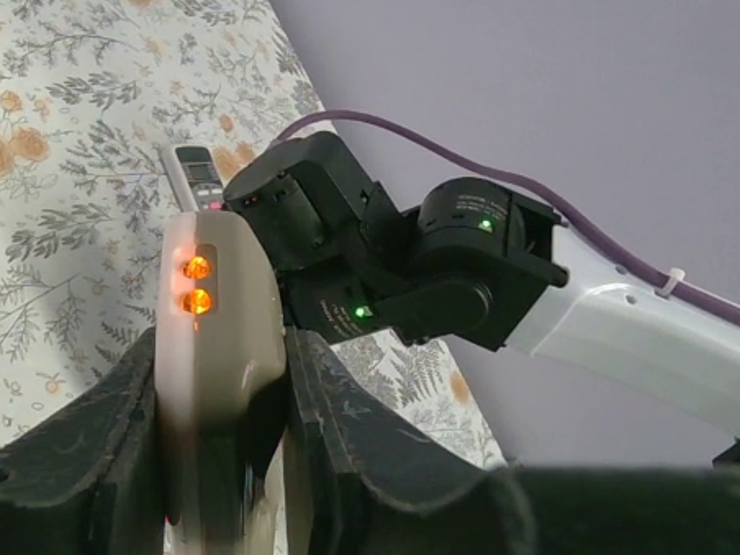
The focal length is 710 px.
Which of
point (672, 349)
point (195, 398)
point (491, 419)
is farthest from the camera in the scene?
point (491, 419)

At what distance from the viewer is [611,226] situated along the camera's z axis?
832mm

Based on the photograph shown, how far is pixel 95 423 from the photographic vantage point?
3.44 inches

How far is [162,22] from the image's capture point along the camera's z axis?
69.7 cm

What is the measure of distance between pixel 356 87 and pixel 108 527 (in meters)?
0.883

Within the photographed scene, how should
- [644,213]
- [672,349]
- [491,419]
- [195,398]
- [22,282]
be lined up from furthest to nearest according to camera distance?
[491,419] > [644,213] > [22,282] > [672,349] > [195,398]

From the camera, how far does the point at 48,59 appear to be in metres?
0.549

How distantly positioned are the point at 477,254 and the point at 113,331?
0.953 ft

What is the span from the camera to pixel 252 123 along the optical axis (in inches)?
29.94

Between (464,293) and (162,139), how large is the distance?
384 millimetres

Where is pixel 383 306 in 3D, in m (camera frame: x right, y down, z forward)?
(0.006, 0.015, 0.379)

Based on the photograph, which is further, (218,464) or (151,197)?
(151,197)

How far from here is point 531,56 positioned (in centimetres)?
81.3

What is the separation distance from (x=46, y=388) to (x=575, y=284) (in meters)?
0.332

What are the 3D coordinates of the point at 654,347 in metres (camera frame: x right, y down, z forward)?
(0.139, 0.035, 0.382)

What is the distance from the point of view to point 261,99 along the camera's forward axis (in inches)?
31.18

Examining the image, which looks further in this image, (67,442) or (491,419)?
(491,419)

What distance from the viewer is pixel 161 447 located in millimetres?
102

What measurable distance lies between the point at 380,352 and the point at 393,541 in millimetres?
745

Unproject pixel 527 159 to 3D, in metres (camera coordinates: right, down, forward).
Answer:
(0.176, -0.136, 0.847)

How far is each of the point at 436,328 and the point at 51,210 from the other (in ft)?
1.011

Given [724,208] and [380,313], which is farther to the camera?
[724,208]

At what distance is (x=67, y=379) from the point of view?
0.460 meters
